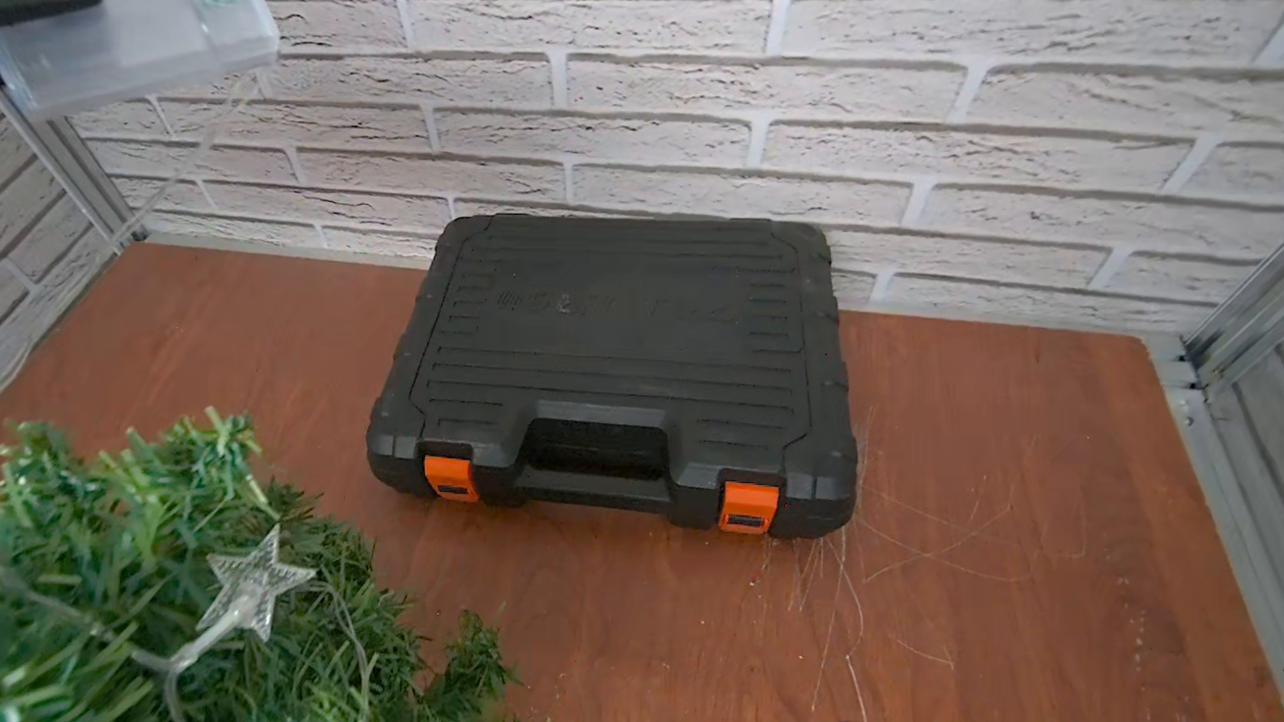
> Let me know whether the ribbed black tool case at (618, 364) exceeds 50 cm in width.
No
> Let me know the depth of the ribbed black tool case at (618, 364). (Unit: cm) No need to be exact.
~48 cm
